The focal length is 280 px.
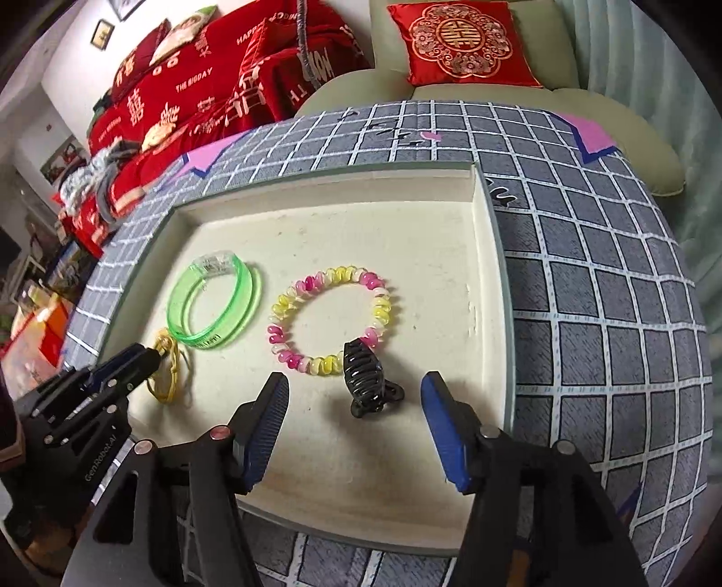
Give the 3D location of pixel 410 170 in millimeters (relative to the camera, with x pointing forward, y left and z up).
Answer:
(170, -39, 94)

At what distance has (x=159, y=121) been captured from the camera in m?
1.15

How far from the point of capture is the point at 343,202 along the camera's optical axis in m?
0.21

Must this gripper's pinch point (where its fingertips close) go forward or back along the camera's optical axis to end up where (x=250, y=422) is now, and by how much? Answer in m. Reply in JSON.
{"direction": "back", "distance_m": 0.050}

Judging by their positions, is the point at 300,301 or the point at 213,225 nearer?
the point at 300,301

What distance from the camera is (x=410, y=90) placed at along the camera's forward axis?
0.58 meters

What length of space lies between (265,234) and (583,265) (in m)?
0.24

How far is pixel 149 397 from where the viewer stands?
0.553 feet

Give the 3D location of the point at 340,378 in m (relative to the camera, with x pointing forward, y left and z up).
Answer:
(0.143, 0.007, -0.036)

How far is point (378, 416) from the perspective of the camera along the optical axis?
0.426ft

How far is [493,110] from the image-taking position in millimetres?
249

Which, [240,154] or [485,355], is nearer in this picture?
[485,355]

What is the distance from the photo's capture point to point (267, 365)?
0.515 feet

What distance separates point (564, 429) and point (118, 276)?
0.48 m

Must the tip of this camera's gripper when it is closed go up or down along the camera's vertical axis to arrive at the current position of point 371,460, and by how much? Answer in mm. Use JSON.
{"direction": "down", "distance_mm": 37}

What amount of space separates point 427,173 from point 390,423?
0.16m

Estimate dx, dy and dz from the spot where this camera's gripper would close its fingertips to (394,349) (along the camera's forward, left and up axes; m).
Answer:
(0.016, -0.020, 0.015)

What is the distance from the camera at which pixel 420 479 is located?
4.36 inches

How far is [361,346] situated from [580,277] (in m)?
0.15

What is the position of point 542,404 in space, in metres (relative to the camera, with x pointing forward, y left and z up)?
(0.112, -0.097, -0.049)

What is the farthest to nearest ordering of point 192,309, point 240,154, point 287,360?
point 240,154
point 192,309
point 287,360

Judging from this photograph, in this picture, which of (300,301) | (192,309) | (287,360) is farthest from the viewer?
(192,309)

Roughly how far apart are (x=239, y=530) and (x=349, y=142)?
0.32m

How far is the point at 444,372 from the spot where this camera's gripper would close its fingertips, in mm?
45

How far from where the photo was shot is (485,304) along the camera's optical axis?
14.0 cm

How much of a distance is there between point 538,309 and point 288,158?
28.5cm
